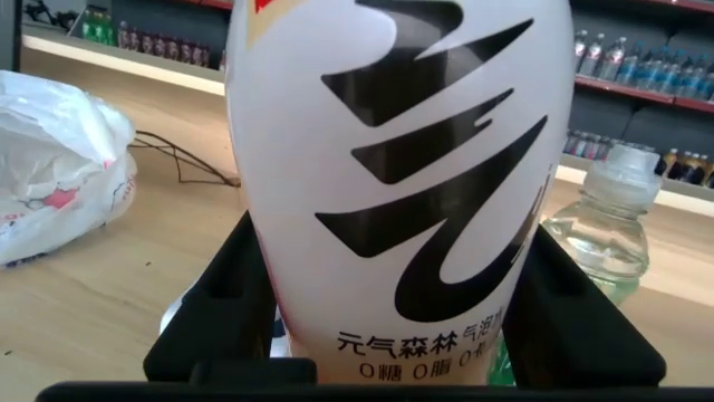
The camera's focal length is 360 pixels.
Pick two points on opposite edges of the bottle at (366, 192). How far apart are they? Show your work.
True size: about 5.7 cm
Edges: (248, 192), (544, 192)
Size in the image = 544 - 248 = 296 px
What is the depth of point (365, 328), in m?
0.07
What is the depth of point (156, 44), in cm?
169.1
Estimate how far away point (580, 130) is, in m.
1.55
